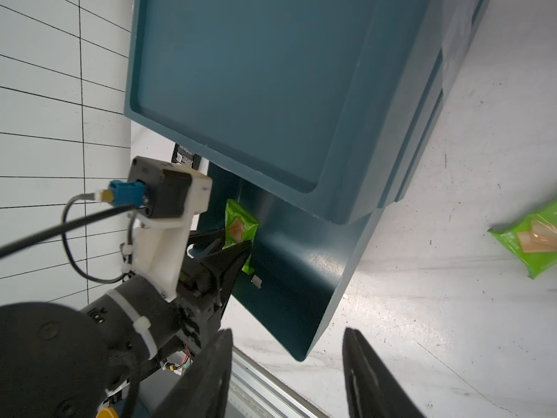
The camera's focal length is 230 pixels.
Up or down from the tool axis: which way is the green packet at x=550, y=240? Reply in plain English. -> In the tool frame, pointing straight at the green packet at x=550, y=240 requires the gripper to move down.
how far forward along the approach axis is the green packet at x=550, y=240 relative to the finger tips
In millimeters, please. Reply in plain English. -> Along where the gripper points, the separation between its tips and the green packet at x=550, y=240 is 111 millimeters.
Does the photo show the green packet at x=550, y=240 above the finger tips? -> Yes.
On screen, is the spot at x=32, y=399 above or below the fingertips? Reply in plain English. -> The spot at x=32, y=399 appears below the fingertips in the photo.
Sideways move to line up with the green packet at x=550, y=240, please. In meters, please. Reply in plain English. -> The side-to-side move that centers the gripper on the green packet at x=550, y=240 is 0.228 meters to the right.
